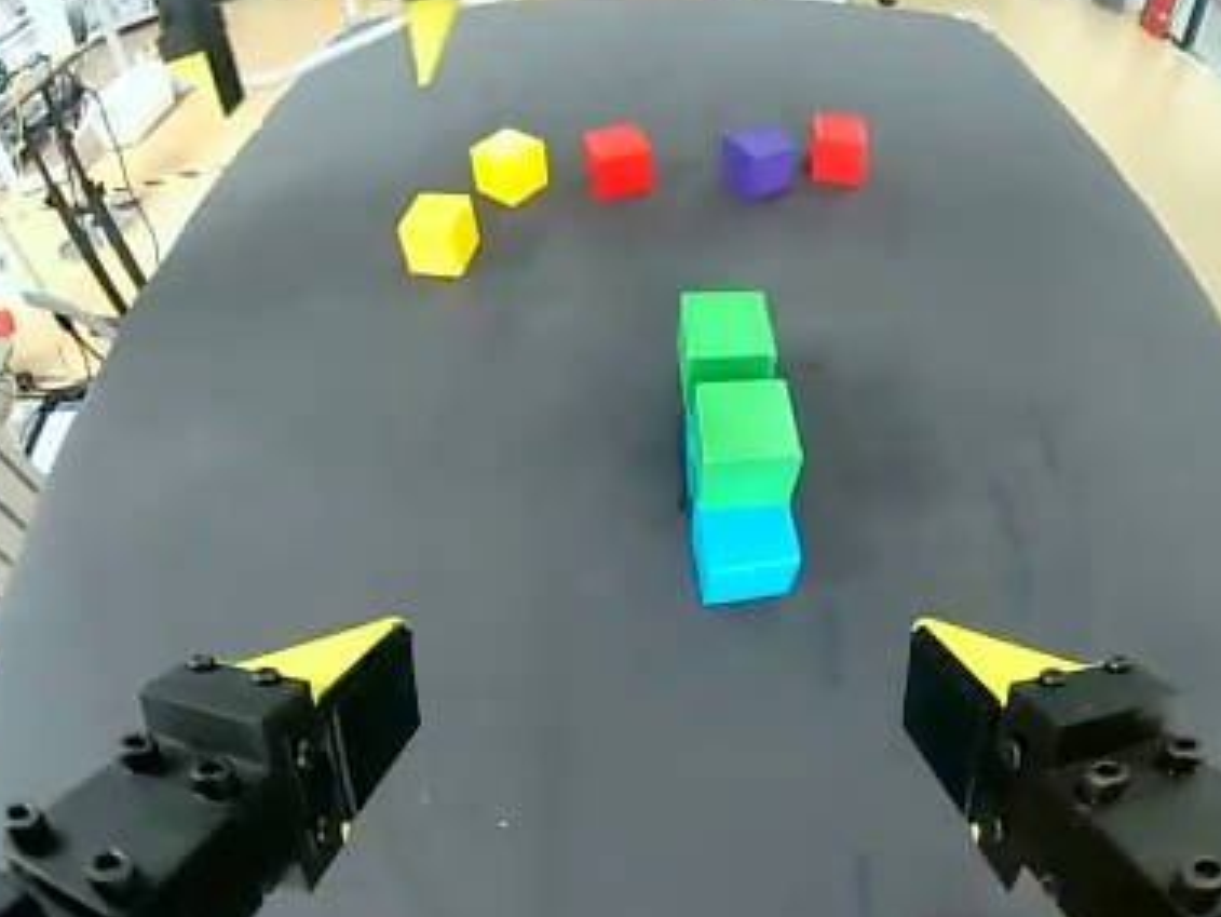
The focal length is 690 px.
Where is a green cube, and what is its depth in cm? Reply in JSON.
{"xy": [746, 464], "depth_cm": 20.0}
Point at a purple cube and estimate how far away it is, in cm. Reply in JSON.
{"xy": [762, 157], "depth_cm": 35.6}
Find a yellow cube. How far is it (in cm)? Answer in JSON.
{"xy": [438, 234], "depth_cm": 31.3}
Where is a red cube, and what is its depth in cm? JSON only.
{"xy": [616, 153], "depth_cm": 35.7}
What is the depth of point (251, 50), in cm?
249.6
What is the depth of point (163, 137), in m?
2.02
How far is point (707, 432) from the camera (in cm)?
20.4
